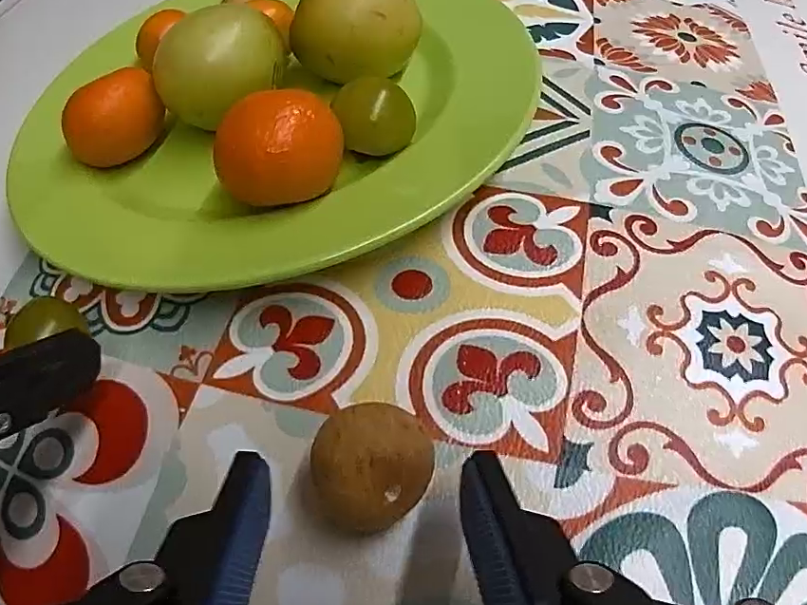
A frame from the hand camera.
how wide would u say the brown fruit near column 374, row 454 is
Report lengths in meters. 0.026 m
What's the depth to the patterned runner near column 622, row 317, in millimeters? 157 mm
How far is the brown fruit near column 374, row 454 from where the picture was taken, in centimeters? 11.9 cm
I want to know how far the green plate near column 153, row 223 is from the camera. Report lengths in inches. 7.3 in
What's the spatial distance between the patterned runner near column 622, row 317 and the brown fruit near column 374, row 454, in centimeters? 8.6 cm
